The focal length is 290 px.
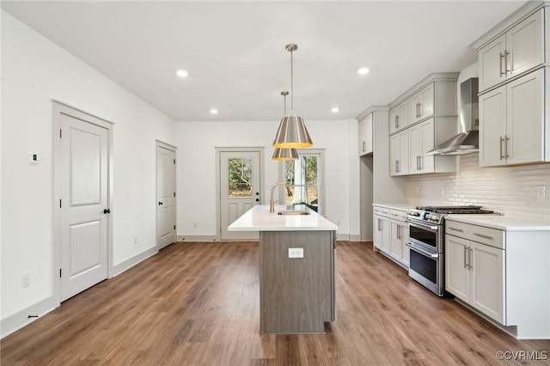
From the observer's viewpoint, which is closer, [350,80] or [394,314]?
[394,314]

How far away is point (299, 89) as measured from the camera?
4402 mm

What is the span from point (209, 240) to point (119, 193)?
271 cm

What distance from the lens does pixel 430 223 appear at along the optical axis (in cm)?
329

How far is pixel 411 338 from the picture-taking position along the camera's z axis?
2320 millimetres

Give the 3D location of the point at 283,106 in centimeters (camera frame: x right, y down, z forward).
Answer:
(15, -142, 537)

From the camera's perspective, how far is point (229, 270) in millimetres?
4230

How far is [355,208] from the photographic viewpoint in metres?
6.34

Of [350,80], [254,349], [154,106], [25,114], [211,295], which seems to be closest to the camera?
[254,349]

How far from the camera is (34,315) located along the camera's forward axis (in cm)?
263

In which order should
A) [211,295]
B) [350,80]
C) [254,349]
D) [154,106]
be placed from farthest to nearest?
[154,106]
[350,80]
[211,295]
[254,349]

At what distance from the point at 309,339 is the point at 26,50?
3.56 metres

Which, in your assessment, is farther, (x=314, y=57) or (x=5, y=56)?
(x=314, y=57)

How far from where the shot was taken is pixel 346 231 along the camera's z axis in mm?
6438

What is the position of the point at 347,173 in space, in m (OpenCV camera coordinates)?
(1.64, -0.22, 6.46)

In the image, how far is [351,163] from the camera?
21.0 ft

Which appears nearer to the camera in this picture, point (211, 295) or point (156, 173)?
point (211, 295)

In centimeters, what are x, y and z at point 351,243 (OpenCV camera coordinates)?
(163, 129, 608)

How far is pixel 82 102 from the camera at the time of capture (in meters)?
3.38

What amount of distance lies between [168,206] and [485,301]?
17.7ft

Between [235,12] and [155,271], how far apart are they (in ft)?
11.7

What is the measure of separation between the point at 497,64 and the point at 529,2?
535 millimetres

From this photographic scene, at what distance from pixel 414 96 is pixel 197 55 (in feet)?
10.7
